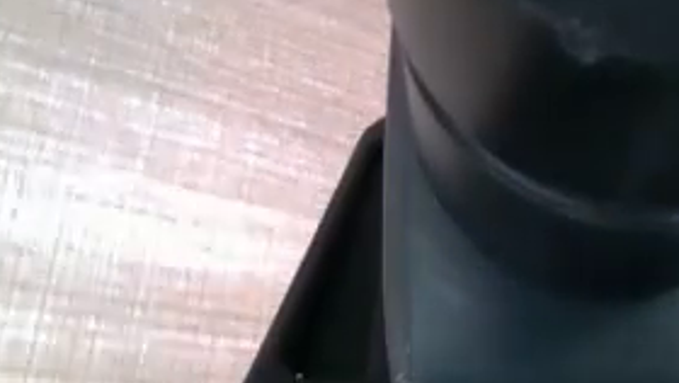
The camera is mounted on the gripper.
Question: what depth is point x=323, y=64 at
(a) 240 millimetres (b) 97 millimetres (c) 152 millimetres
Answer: a

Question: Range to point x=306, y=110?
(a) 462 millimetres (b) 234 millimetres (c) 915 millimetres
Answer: b

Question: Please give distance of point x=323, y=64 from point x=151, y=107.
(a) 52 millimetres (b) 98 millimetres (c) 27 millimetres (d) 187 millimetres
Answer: a

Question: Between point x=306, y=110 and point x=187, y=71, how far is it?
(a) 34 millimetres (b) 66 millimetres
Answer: a

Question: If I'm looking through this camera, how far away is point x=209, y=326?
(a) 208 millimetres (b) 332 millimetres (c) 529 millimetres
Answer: a

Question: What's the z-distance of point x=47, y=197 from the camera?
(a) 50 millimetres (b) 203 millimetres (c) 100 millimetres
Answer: b

